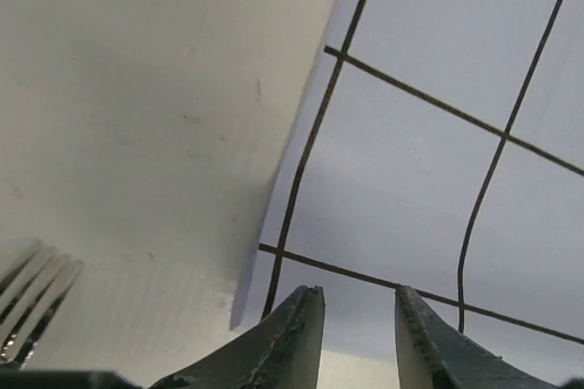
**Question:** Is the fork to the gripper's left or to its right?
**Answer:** left

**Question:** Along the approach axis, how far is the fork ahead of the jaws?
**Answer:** 6 mm

